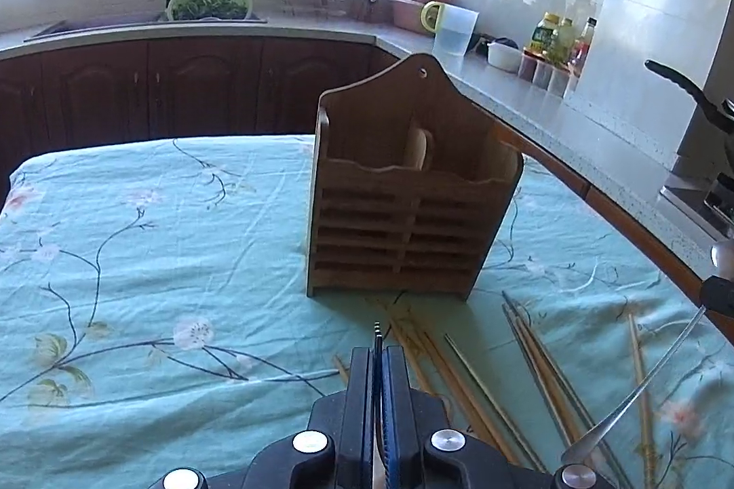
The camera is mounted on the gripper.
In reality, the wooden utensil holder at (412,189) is 15.7 centimeters wide.
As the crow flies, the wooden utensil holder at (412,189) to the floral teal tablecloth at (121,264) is 26.9 centimeters.
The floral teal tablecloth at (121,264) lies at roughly 34.9 centimeters from the camera.
